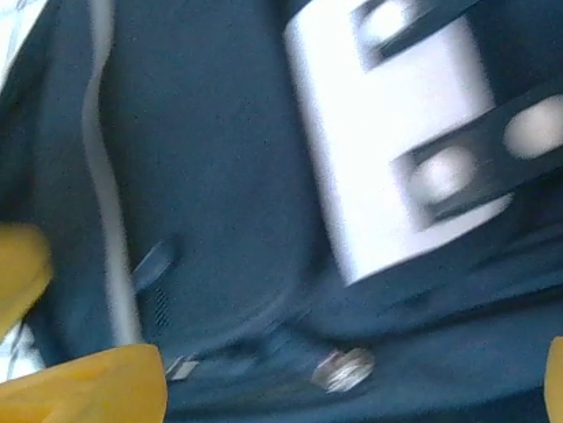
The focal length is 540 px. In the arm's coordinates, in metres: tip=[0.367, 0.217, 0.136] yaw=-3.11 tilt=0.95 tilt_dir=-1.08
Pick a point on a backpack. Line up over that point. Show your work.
Backpack: pixel (363, 119)
Going straight down, the gripper lands at: (494, 369)
Gap right in the image ≈ -0.032 m
Gap up in the image ≈ 0.082 m
Image right, in the arm's axes = (cos(yaw), sin(yaw)) = (cos(-3.11), sin(-3.11)) = (-1.000, -0.032)
Image up, in the arm's axes = (-sin(yaw), cos(yaw)) = (0.032, -1.000)
Move = gap right × image right + gap up × image up = -0.032 × (-1.000, -0.032) + 0.082 × (0.032, -1.000) = (0.035, -0.081) m
Target = tip + move = (0.367, 0.217) + (0.035, -0.081) = (0.402, 0.136) m
Length of the move = √(0.035² + (-0.081)²) = 0.088 m
Lined up before the move (within 0.02 m)? 0.088 ≥ 0.02, so no
